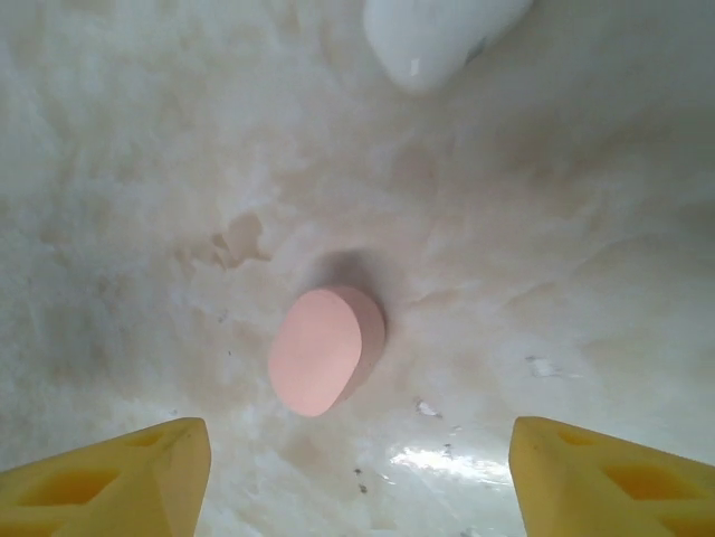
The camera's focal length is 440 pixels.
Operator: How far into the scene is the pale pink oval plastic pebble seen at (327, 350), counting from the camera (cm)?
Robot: Around 17.8cm.
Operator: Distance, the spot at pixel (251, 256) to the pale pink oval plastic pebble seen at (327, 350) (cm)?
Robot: The distance is about 7.9cm.
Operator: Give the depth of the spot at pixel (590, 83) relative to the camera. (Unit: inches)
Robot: 5.6in from the camera.
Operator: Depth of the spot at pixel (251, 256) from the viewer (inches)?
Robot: That's 9.1in.
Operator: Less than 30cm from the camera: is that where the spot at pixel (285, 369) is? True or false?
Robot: True.
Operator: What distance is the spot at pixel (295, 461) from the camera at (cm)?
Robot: Depth: 22.7cm.
